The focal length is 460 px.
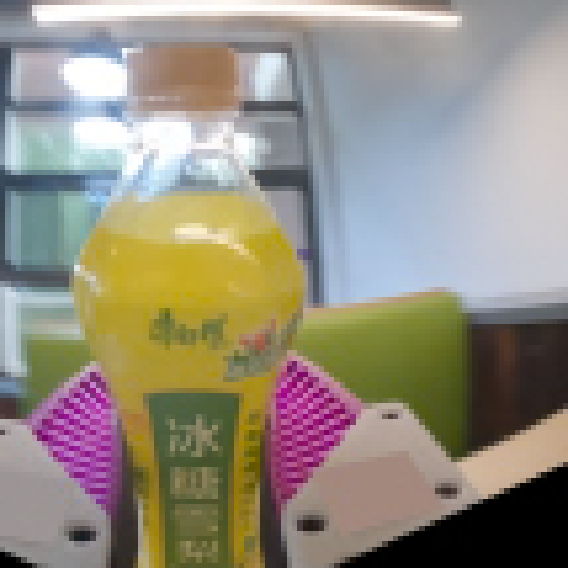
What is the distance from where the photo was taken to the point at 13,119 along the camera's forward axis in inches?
107.57

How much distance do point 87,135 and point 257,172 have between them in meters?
1.50

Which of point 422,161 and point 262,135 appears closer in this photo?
point 422,161

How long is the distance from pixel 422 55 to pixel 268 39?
1966 mm

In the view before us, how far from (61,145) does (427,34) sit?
8.284ft

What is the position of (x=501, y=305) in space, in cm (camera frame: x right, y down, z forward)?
(71.2, 11.0, 139.5)

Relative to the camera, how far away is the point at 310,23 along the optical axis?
3.30m

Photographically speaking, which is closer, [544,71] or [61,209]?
[544,71]

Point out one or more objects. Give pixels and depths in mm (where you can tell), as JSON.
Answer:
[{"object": "pale cap", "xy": [193, 82]}, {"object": "yellow bottle", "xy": [193, 459]}, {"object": "long strip light", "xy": [246, 13], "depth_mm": 1049}]

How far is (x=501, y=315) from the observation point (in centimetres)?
132.9

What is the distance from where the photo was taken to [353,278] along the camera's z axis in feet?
10.39

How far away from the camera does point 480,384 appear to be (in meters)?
1.44

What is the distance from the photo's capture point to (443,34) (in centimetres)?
175.7

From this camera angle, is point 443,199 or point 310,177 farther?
point 310,177

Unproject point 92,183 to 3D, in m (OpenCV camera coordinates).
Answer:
(-1.338, -0.680, 3.011)

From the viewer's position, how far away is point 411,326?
1438mm

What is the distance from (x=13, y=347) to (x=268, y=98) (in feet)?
9.13

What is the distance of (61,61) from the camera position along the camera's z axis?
9.522ft
